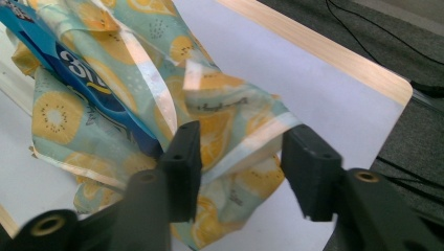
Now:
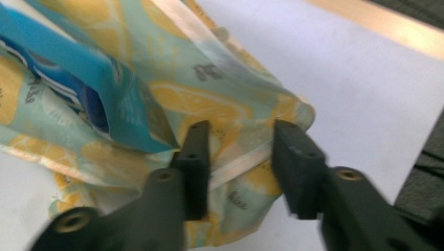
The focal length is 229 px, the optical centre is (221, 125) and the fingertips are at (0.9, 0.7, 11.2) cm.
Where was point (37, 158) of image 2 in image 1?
[84, 171]
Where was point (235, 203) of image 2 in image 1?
[232, 200]
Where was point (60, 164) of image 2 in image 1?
[102, 175]
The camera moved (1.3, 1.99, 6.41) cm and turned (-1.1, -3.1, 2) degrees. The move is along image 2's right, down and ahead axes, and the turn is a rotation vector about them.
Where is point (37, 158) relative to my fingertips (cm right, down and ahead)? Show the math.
In image 1: (84, 171)
Lens distortion: small
Corrected for the turn = (84, 171) rotated by (1.1, 3.1, -2) degrees = (102, 170)
Disparity in x = 102 - 37 = 65 px
Pixels from centre = 102 - 221 = -119 px
Depth = (focal length * move right - pixels from centre * move ahead) / disparity = (229 * 1.3 - (-119) * 6.41) / 65 = (297.7 - (-762.79)) / 65 = 1060.49 / 65 = 16.3 cm
Right of the camera ≈ -13.3 cm
Down from the camera ≈ 2.4 cm
From the fingertips = (right, down, depth) - fingertips = (-13.3, 2.4, 16.3) - (0.9, 0.7, 11.2) = (-14.2, 1.7, 5.1) cm
Is that point where the fingertips would close? no
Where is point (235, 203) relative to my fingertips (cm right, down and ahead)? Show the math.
In image 1: (232, 200)
Lens distortion: small
Corrected for the turn = (232, 200) rotated by (1.1, 3.1, -2) degrees = (247, 195)
Disparity in x = 247 - 235 = 12 px
Pixels from centre = 247 - 221 = 26 px
Depth = (focal length * move right - pixels from centre * move ahead) / disparity = (229 * 1.3 - 26 * 6.41) / 12 = (297.7 - 166.66) / 12 = 131.04 / 12 = 10.9 cm
Right of the camera = (x - centre x) * depth / focal length = (235 - 221) * 10.9 / 229 = 0.7 cm
Down from the camera = (y - centre y) * depth / focal length = (203 - 125) * 10.9 / 229 = 3.7 cm
From the fingertips = (right, down, depth) - fingertips = (0.7, 3.7, 10.9) - (0.9, 0.7, 11.2) = (-0.2, 3.0, -0.3) cm
Is that point where the fingertips would close? no
